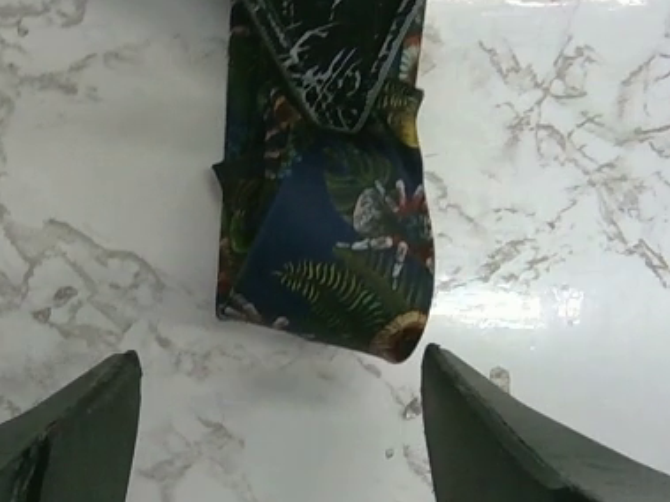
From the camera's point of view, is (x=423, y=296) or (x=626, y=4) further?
(x=626, y=4)

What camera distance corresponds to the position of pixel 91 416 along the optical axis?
108 mm

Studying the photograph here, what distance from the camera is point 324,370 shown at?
18.7 centimetres

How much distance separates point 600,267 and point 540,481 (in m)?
0.123

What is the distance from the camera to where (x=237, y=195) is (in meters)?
0.166

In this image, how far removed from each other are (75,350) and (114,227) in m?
0.034

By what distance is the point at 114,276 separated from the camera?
0.574 ft

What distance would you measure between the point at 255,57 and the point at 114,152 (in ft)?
0.138

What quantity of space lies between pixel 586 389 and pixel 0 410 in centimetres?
16.1

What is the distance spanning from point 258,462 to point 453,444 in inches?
3.19

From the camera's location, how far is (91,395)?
0.111 metres

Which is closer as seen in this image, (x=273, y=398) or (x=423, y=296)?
(x=423, y=296)

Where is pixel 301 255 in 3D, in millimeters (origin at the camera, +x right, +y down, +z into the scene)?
(-7, 1, 139)

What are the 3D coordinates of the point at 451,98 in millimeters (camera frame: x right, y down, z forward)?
(30, -39, 182)

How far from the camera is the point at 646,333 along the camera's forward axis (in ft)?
0.656

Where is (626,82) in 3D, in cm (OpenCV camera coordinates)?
(7.6, -4.4, 18.8)

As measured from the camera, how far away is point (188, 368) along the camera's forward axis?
18.1cm

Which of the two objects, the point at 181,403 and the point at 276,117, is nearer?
the point at 276,117

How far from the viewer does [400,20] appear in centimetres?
14.2

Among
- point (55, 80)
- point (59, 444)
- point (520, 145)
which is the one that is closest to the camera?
point (59, 444)

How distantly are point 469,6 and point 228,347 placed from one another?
0.107m

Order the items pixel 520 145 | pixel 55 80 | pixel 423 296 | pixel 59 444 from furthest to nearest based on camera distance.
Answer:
pixel 520 145, pixel 55 80, pixel 423 296, pixel 59 444

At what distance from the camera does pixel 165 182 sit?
0.570 ft
